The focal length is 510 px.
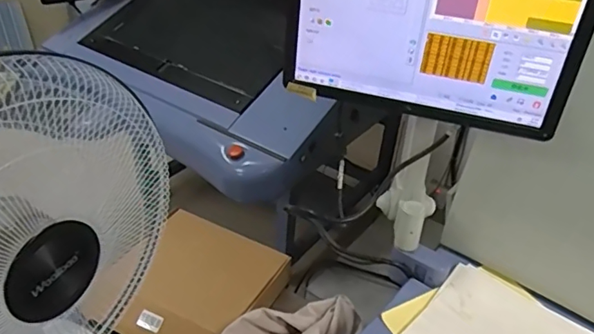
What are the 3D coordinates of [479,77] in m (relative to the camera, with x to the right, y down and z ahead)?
(0.236, -0.116, 0.664)

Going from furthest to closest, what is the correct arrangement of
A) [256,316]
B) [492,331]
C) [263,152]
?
[263,152] > [256,316] > [492,331]

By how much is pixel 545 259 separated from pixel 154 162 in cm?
65.0

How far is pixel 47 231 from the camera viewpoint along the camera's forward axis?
0.590 meters

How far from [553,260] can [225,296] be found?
0.637m

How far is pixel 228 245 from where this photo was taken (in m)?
1.103

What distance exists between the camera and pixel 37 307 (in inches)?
23.98

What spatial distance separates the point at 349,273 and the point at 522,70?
1.011 meters

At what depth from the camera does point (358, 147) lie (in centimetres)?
180.2

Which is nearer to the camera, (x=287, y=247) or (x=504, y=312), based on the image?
(x=504, y=312)

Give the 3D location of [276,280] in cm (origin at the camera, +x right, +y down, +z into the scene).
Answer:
(-4.6, 25.1, 113.1)

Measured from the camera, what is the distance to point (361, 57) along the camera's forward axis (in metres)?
0.708

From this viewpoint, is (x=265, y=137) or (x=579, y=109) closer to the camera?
(x=579, y=109)

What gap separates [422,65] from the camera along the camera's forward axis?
68.0 cm

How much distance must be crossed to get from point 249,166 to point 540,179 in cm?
78.2

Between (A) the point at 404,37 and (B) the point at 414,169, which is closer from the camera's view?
(A) the point at 404,37

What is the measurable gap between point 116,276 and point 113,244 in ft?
0.182

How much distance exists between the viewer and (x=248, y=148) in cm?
139.6

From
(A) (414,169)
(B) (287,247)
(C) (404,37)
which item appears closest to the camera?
(C) (404,37)

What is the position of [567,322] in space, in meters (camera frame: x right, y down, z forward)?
(0.408, 0.234, 0.771)

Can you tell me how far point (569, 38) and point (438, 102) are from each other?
0.172 m

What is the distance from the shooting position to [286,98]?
4.793ft

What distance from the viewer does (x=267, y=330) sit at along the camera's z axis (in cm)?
95.8
